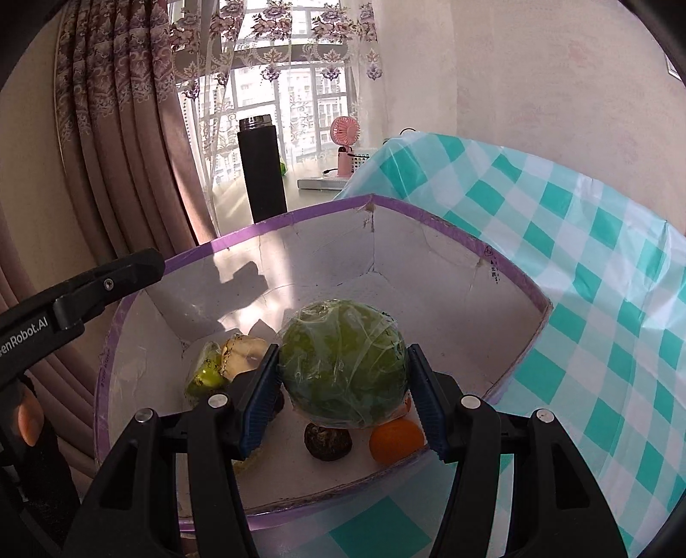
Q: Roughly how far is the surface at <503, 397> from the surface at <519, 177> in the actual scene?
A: approx. 406 mm
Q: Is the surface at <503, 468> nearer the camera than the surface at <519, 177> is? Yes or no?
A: yes
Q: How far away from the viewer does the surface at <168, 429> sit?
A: approx. 61 mm
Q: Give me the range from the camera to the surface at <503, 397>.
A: approx. 210 mm
